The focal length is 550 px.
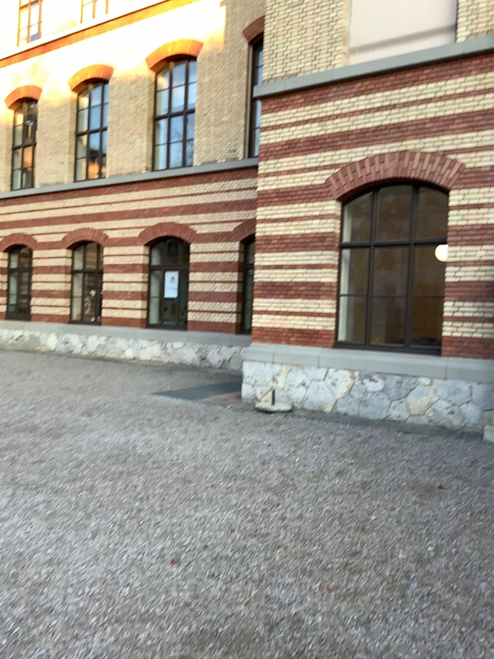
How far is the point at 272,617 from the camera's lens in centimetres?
284

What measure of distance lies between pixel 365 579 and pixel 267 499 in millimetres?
1252

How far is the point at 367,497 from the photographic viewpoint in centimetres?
443

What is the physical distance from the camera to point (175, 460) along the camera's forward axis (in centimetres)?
497

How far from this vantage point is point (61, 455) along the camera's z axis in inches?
193

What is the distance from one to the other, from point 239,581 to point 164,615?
1.68ft

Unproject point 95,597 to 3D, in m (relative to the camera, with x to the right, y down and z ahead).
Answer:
(-0.82, 1.50, 2.98)

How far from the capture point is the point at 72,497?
4211mm

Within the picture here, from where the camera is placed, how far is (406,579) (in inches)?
128

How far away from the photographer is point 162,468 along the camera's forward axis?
15.8 feet

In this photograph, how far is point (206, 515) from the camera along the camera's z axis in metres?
4.07

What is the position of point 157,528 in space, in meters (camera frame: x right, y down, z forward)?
(-0.62, 1.44, 3.83)

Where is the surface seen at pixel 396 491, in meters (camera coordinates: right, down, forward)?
(1.24, 1.40, 4.52)

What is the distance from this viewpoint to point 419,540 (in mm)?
3758
